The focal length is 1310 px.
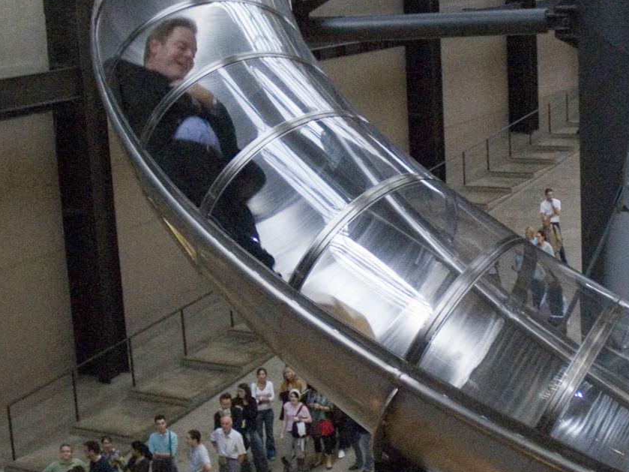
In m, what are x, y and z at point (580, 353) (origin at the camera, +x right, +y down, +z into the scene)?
(1.01, 0.45, 4.90)

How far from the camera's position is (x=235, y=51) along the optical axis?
6030mm

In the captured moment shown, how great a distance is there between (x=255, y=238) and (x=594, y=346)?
137cm

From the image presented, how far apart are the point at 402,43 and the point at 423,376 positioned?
24770 mm

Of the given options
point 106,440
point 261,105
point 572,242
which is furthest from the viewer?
point 572,242

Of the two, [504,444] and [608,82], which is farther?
[608,82]

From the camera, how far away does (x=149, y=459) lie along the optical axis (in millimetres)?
14946

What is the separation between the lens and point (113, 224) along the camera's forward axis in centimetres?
1986

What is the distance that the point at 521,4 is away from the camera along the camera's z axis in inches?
1317

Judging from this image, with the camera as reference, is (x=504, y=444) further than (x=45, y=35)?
No

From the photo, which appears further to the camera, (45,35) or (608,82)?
(45,35)

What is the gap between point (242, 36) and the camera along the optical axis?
20.2 ft

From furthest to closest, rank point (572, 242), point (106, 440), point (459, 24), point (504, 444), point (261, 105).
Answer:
point (572, 242)
point (106, 440)
point (459, 24)
point (261, 105)
point (504, 444)

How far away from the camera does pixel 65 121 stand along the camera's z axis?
19.4 m

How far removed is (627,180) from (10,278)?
1394 centimetres

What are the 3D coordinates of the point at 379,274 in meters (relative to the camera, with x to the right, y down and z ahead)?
(0.25, 0.14, 4.93)

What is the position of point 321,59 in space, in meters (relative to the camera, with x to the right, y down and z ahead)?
(0.15, -3.33, 24.80)

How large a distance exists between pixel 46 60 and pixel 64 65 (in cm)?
29

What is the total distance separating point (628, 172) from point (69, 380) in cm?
1469

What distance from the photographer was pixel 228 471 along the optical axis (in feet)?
49.6

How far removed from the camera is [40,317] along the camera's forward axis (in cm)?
1946

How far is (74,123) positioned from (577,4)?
45.5ft

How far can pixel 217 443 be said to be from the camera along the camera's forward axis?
49.3 ft
